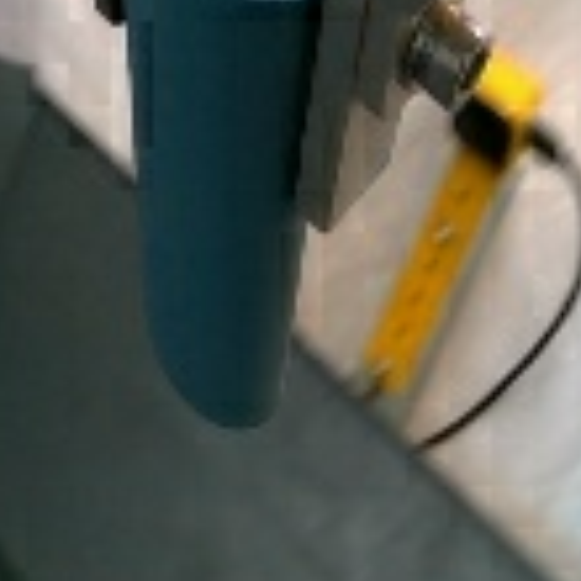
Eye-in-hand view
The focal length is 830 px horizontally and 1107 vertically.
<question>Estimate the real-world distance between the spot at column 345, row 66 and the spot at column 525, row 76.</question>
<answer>40.8 centimetres.</answer>
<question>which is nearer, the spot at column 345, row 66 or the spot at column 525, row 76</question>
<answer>The spot at column 345, row 66.</answer>
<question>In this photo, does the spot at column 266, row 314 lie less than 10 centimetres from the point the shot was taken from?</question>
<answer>Nope.</answer>
